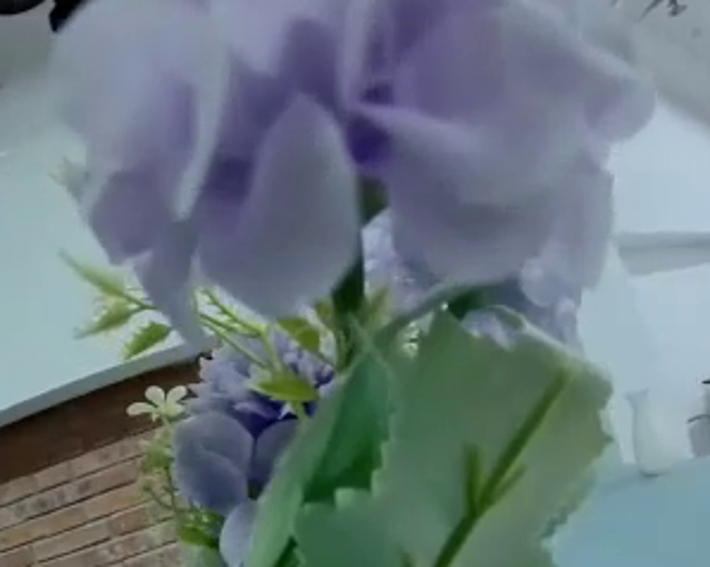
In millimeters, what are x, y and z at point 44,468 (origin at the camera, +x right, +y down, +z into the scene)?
(-804, 399, 656)

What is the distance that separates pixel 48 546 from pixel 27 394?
1.298 ft

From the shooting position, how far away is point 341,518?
2.11 inches

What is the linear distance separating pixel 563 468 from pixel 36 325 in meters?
1.040

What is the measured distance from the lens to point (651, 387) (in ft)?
3.287

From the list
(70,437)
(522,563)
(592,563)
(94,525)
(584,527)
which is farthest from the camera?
(70,437)

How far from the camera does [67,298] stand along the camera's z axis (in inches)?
30.10

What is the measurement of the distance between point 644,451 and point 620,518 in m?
0.219

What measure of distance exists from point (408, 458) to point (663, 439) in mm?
955

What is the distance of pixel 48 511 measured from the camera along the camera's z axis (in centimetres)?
60.6

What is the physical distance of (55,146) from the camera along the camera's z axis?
985 millimetres

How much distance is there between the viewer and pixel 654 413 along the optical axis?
66.8 centimetres

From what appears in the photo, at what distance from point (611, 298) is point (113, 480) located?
160.8 cm

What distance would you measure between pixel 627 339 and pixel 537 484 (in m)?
1.350

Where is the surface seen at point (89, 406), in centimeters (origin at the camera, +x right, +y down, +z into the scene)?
(-68.9, 26.7, 76.5)

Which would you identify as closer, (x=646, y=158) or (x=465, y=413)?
(x=465, y=413)

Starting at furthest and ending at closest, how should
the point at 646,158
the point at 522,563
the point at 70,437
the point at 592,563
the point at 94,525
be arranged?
the point at 646,158, the point at 70,437, the point at 94,525, the point at 592,563, the point at 522,563

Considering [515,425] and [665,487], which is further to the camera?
[665,487]

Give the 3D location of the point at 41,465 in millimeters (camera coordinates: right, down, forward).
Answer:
(-811, 393, 657)

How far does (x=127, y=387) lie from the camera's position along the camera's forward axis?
81.5 centimetres

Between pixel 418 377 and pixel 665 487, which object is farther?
pixel 665 487

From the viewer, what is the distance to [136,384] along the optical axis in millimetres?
824

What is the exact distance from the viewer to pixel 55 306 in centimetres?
74.9
